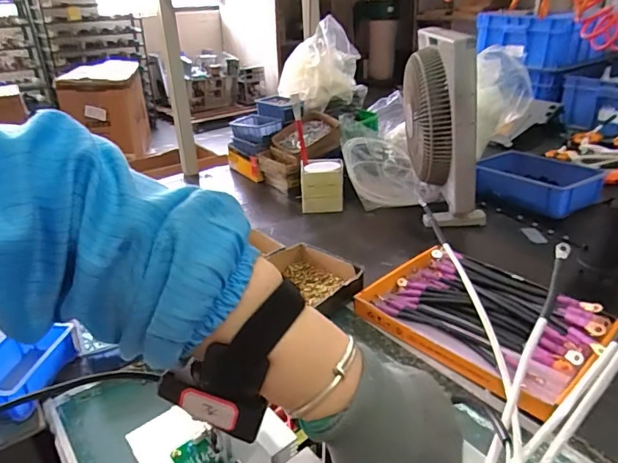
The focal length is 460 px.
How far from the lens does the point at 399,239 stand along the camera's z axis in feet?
3.532

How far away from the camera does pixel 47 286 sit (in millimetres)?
230

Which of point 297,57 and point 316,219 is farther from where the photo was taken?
point 297,57

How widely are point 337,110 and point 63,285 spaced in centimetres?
133.4

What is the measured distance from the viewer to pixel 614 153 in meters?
1.475

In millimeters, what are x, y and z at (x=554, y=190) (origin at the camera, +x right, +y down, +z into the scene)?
(598, -100, 1125)

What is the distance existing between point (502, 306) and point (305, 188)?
1.882 ft

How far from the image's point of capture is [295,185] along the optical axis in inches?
52.14

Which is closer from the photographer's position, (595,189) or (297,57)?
(595,189)

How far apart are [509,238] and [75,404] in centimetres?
96.1

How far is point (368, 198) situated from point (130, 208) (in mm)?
1052

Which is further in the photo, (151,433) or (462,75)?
(462,75)

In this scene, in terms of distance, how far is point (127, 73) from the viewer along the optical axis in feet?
7.065

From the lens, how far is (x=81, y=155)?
8.98 inches

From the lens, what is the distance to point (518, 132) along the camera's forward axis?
168.1cm

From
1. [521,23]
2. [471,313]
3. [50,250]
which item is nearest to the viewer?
[50,250]

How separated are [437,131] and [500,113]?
411mm

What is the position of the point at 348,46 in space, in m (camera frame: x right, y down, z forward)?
(0.145, -0.672, 1.681)

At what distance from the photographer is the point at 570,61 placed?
196.2 cm

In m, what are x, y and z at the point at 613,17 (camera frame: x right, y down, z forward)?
(0.643, -0.451, 0.975)

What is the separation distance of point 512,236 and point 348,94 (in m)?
0.690

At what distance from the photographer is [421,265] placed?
92.2 centimetres

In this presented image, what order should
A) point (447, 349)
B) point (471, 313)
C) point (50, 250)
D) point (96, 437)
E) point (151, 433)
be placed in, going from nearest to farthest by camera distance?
point (50, 250), point (151, 433), point (96, 437), point (447, 349), point (471, 313)
